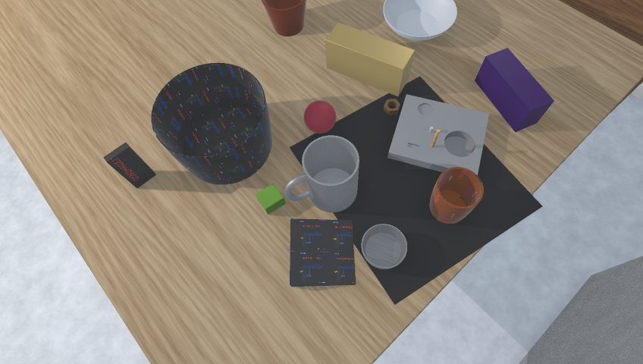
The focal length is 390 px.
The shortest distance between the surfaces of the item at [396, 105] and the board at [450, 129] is 0.2 inches.
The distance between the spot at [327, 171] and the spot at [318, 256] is 5.9 inches.
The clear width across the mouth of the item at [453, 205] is 2.4 inches.
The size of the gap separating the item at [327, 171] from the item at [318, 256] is 0.6 inches.
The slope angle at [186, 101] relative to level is 86°.
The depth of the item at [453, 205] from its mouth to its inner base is 2.7 inches.
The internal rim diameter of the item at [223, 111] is 6.8 inches.
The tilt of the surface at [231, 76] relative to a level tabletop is 87°.
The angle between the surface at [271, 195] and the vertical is 90°.
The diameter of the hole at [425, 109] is 1.0 inches.
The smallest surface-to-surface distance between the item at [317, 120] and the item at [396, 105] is 3.6 inches.
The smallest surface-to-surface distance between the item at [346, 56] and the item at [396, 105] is 0.6 inches.
